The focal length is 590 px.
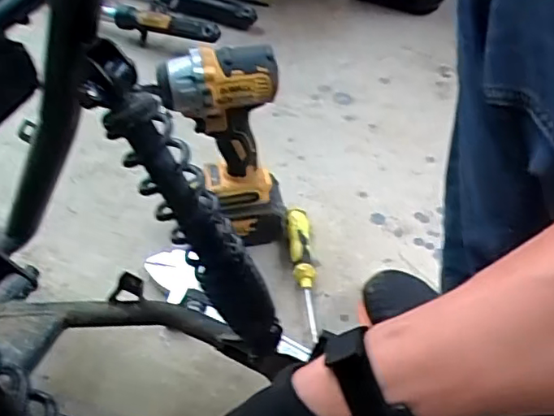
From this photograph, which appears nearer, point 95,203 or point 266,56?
point 266,56

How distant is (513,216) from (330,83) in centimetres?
68.1

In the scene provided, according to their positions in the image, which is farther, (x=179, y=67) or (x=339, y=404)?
(x=179, y=67)

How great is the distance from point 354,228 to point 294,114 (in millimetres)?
272

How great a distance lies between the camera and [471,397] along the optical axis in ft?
0.939

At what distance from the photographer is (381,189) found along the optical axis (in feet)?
2.771

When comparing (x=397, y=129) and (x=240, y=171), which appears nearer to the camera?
(x=240, y=171)

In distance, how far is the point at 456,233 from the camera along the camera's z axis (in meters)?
0.486

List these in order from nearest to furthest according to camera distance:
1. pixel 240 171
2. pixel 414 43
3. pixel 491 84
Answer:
pixel 491 84
pixel 240 171
pixel 414 43

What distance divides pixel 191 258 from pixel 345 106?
590 millimetres

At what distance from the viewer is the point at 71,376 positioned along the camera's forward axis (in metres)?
0.634

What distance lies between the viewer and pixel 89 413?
0.608 m

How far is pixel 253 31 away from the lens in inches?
46.24

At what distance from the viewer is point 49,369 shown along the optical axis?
641mm

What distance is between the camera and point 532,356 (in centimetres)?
27.2

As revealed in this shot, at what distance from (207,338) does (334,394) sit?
284 millimetres

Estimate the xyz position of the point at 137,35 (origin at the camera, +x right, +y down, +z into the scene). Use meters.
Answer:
(-0.262, -0.325, 1.112)

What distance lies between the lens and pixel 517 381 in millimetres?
277

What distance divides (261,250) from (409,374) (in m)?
0.468

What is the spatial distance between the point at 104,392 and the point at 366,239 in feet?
1.234

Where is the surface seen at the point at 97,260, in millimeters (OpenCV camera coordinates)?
(-228, 67, 753)

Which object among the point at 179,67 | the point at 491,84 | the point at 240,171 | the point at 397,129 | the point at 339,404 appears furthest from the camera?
the point at 397,129

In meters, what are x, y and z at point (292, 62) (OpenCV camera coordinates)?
(0.029, -0.265, 1.075)
